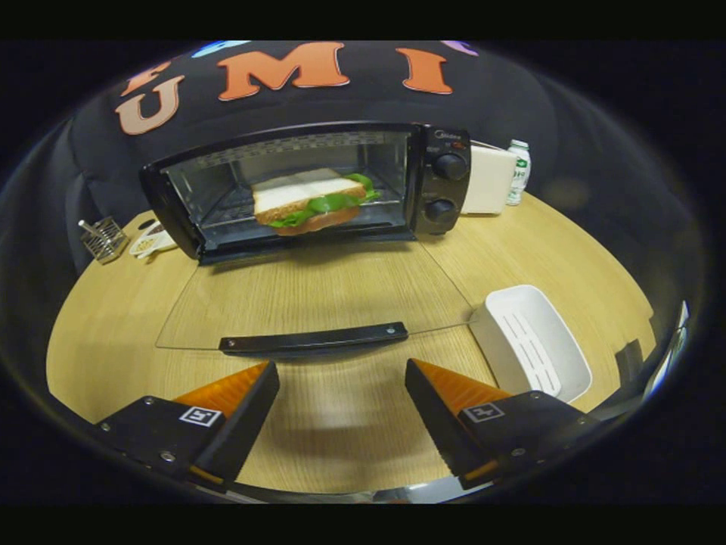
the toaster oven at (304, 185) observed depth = 25 cm.
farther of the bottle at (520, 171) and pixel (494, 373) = The bottle at (520, 171).
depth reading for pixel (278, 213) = 21 cm.
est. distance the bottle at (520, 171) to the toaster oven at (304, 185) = 43 cm.
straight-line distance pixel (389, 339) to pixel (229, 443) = 14 cm.
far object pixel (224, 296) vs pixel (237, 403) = Pixel (224, 296).
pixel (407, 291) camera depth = 27 cm.
